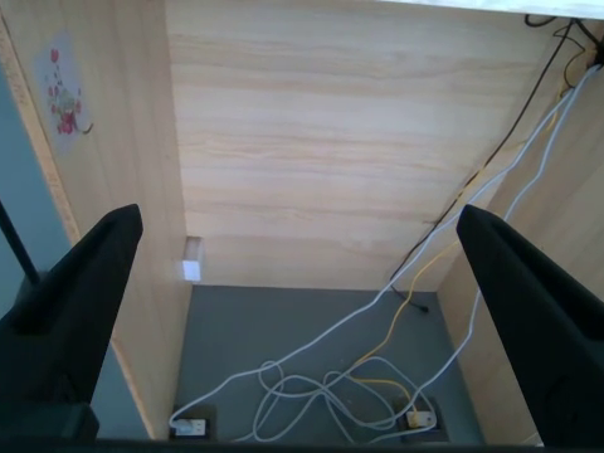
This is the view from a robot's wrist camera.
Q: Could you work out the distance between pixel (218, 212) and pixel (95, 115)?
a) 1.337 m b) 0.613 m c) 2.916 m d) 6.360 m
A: b
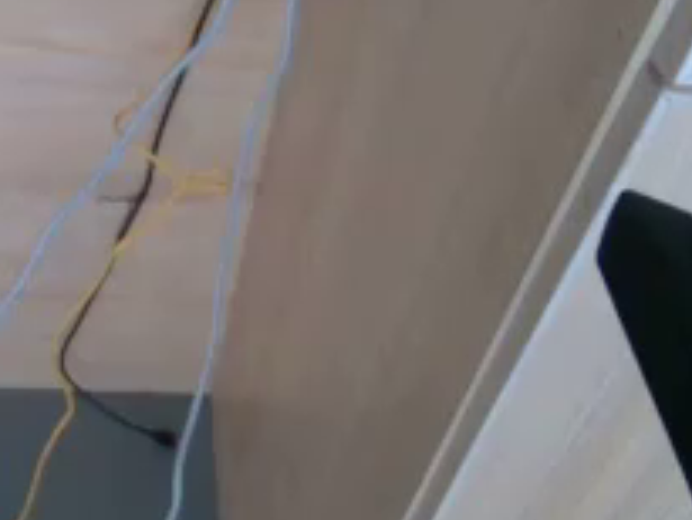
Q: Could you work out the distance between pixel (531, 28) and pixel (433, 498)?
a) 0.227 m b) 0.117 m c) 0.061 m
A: a
